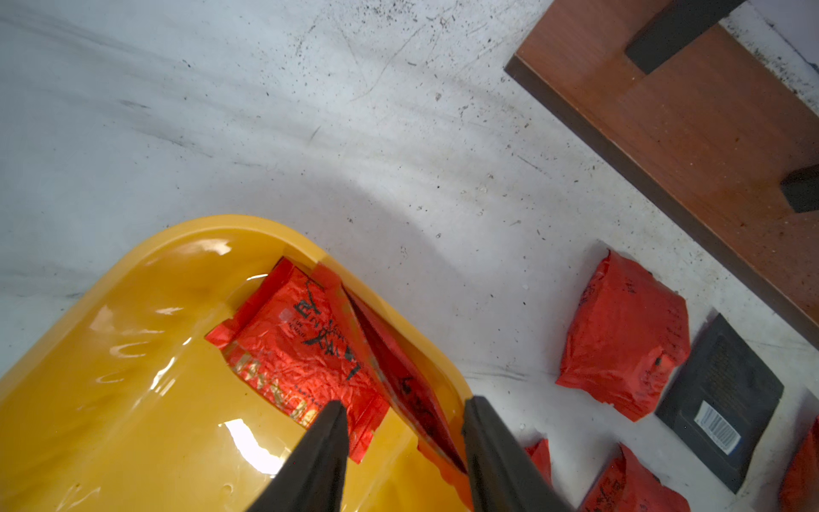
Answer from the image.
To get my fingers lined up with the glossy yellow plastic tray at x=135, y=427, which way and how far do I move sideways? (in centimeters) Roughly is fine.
left: 14 centimeters
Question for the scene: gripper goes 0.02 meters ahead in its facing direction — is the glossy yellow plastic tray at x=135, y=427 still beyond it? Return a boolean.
true
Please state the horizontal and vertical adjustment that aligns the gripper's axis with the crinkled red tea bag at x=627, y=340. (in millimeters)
right: 133 millimeters, then down: 35 millimeters
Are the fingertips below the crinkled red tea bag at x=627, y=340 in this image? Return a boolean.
true
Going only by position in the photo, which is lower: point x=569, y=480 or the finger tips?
point x=569, y=480
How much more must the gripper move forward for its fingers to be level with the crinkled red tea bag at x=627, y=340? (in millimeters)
70 millimeters
